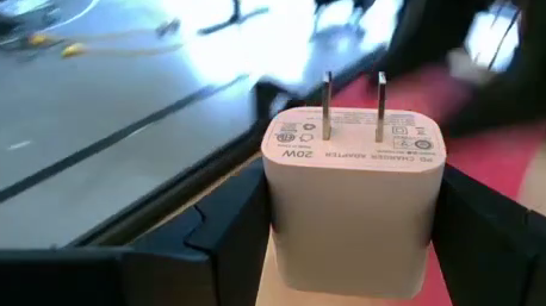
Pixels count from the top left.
the white plug adapter camera distance ... 3.3 in
the white plug adapter span across ... 1.5 in
